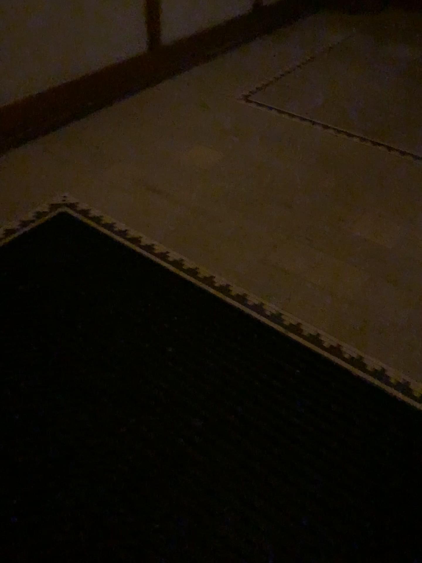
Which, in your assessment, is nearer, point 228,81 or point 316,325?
point 316,325

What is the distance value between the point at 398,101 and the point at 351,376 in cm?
239

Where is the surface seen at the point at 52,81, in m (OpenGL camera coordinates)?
(-0.87, 1.08, -2.60)

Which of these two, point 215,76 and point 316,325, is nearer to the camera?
point 316,325

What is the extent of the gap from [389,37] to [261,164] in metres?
2.63

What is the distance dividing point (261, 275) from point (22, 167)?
4.57 ft

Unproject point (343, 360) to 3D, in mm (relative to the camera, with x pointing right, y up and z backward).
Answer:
(452, -290, -1592)

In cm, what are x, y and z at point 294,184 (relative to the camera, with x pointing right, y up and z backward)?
(43, 46, -239)

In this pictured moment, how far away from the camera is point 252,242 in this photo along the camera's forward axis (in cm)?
205

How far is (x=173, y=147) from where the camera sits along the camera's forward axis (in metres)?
2.60

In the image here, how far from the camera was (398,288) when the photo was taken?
6.15ft

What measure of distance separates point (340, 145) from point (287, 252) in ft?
3.48

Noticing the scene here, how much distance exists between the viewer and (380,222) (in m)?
2.19

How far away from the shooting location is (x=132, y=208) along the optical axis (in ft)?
7.11

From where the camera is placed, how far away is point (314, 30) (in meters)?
4.21

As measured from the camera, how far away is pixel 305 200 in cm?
230

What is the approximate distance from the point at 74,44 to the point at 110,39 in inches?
10.3

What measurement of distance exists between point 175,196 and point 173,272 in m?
0.54

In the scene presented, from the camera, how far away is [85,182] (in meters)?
2.31

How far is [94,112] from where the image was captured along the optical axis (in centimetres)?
287
